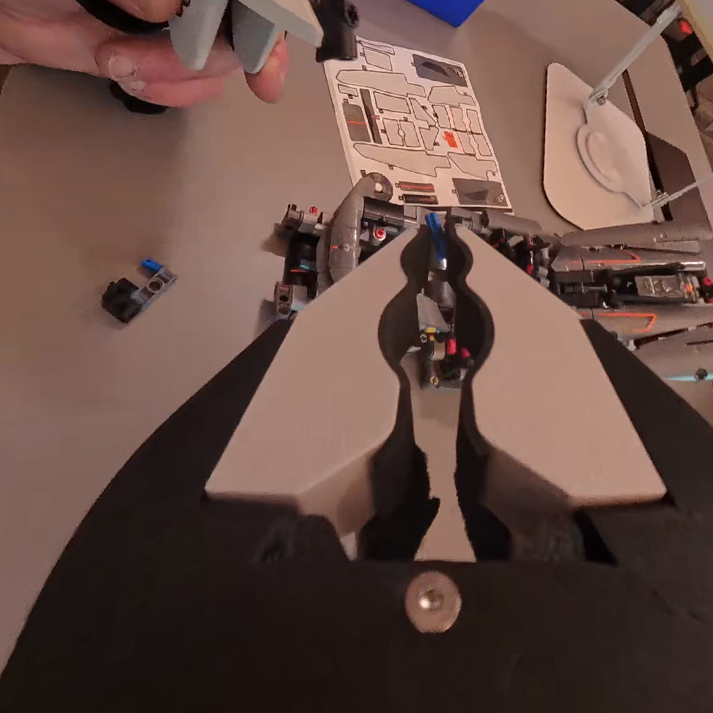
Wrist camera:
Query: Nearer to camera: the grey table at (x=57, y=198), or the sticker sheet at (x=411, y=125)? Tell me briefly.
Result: The grey table is closer.
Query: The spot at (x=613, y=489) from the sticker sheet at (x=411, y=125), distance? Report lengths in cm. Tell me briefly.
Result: It comes to 35.1 centimeters.
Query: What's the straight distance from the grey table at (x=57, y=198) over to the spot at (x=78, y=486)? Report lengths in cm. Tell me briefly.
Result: Looks like 13.1 centimeters.
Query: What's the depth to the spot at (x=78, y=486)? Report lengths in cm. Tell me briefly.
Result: The depth is 22.5 centimeters.
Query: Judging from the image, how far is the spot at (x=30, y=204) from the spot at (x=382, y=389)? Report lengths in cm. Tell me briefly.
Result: Best guess: 23.2 centimeters.
